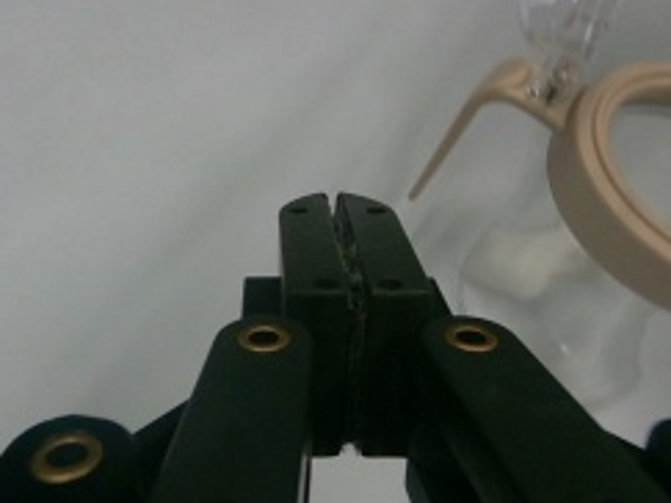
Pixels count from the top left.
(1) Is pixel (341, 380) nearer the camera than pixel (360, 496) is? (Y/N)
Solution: Y
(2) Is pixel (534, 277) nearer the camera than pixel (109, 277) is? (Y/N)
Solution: N
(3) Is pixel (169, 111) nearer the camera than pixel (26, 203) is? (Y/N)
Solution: N
